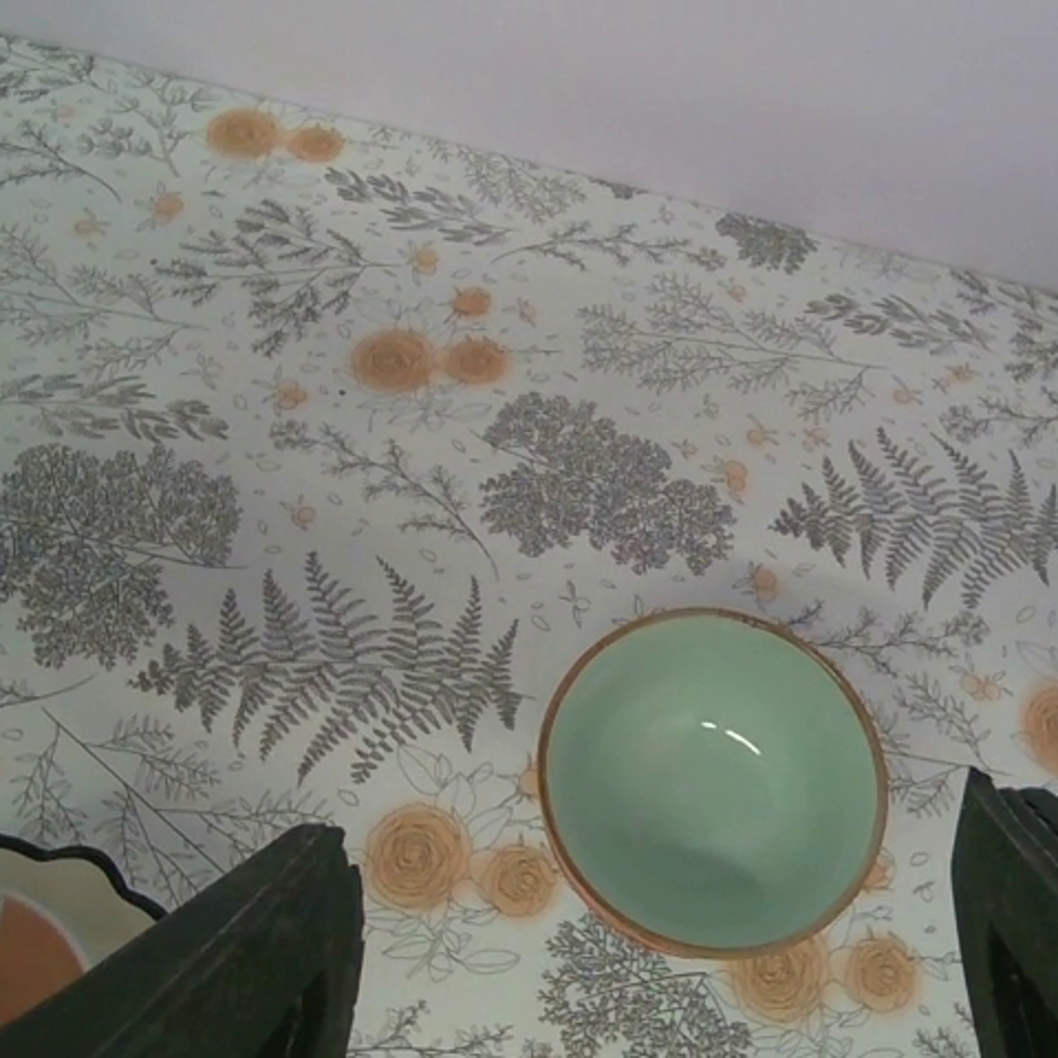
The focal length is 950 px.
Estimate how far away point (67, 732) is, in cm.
36.9
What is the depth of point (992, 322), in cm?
54.0
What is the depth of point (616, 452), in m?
0.464
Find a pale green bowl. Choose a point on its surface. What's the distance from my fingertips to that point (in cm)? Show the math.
Where the fingertips would meet: pixel (653, 874), depth ≈ 9.5 cm
Pale green bowl: pixel (715, 783), depth ≈ 36.4 cm
Forward = object depth - fingertip depth = 36.4 - 9.5 = 26.9 cm
Right of the fingertips ≈ 2.9 cm
Down from the fingertips ≈ 6.1 cm
Distance = √(forward² + right² + down²) = √(26.9² + 2.9² + 6.1²) = 27.7 cm
